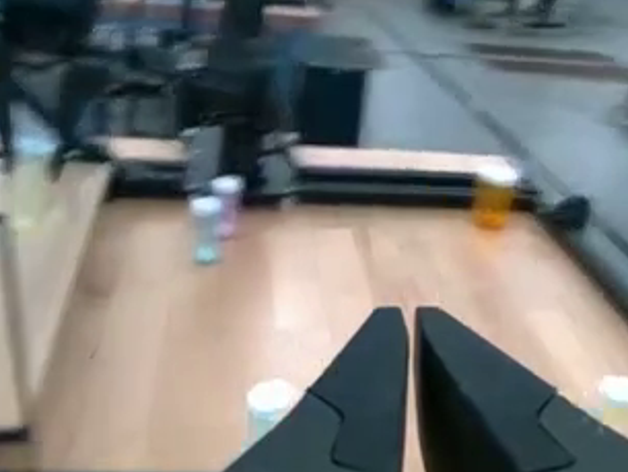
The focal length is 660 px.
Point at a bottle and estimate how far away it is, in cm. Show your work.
Position in the image: (204, 205)
Edge pixels: (204, 196), (204, 262)
Apparent size = 262 − 196 = 66 px
Real size ≈ 6.8 cm
Depth = focal length × real size ÷ apparent size = 660 × 6.8 ÷ 66 = 68.0 cm
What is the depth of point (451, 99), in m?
4.594
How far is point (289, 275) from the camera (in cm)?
65.8
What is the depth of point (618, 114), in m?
4.822
